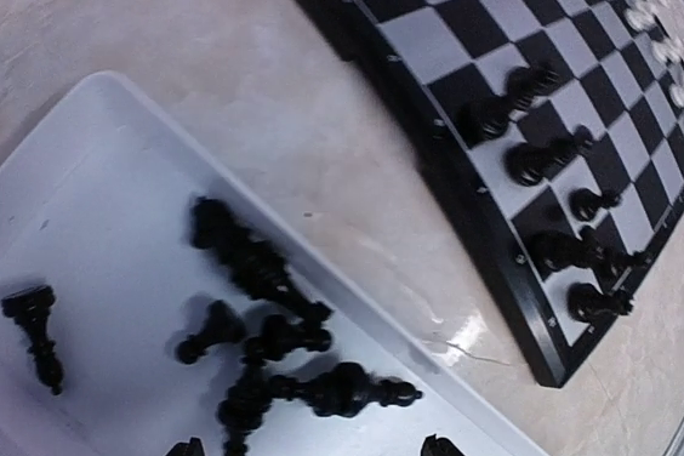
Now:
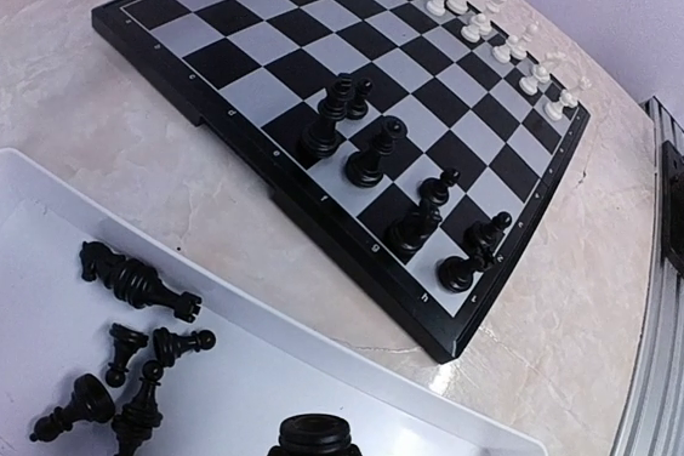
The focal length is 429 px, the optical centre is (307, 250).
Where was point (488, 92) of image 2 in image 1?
[643, 94]
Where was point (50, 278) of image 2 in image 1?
[145, 230]
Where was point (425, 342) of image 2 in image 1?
[534, 363]
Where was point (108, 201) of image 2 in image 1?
[226, 140]
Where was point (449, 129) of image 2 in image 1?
[606, 130]
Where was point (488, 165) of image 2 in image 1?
[632, 181]
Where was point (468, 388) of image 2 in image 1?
[554, 411]
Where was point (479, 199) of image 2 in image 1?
[619, 220]
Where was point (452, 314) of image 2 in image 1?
[570, 343]
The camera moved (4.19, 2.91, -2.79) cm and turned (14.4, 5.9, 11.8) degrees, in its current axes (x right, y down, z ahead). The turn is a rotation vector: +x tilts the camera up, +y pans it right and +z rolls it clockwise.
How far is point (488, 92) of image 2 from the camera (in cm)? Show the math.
Same point in image 1: (643, 94)
Lens distortion: too large to triangulate
Depth by eye: about 26.7 cm
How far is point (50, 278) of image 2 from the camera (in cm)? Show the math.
Same point in image 1: (145, 230)
Lens distortion: too large to triangulate
Depth by eye: about 16.0 cm
